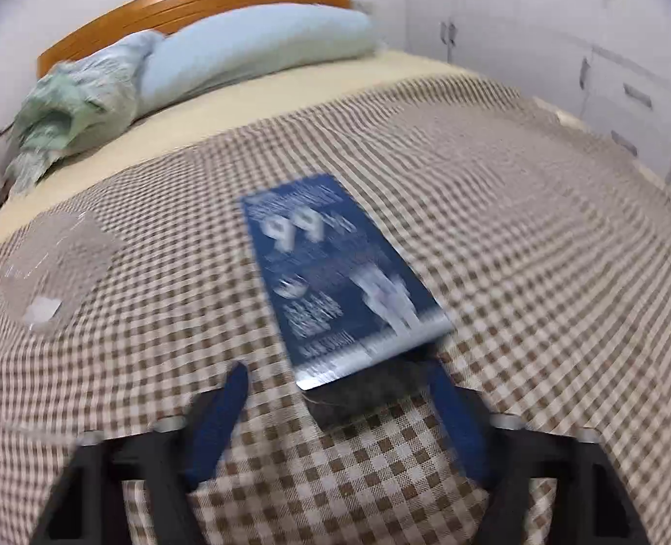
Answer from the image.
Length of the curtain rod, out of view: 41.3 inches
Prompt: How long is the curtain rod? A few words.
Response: 41.3 inches

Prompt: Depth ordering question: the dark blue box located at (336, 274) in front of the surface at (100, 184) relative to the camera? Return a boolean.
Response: True

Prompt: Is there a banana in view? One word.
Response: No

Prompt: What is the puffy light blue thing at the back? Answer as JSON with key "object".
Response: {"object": "pillow"}

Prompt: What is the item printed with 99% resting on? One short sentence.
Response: It is resting on a checked cloth.

